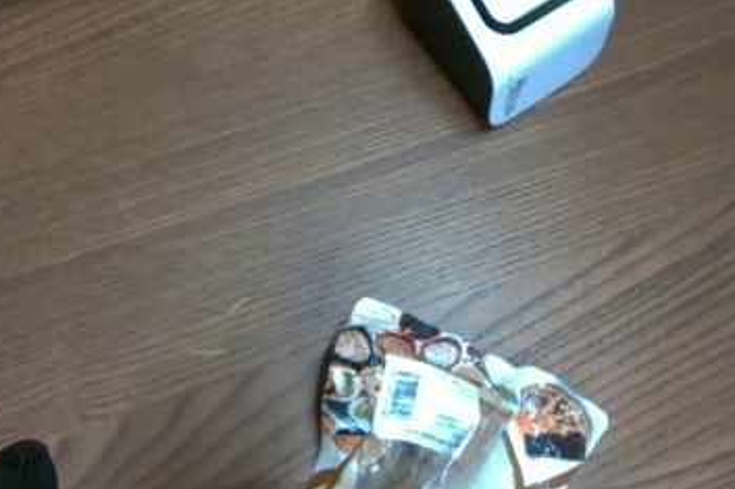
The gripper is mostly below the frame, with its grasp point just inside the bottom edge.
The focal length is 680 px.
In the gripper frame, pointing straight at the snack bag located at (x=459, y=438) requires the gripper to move down.
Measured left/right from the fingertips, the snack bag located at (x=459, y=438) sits 26 mm to the right.
